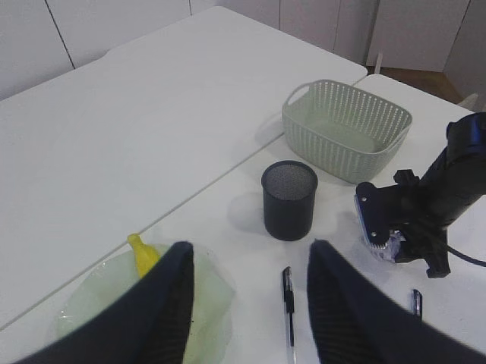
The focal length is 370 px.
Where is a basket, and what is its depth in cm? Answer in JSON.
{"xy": [345, 129], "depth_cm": 76.0}
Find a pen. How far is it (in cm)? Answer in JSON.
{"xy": [287, 273], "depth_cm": 54.9}
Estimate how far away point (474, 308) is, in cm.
50.7
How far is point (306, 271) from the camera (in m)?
0.56
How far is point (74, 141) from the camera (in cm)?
79.2
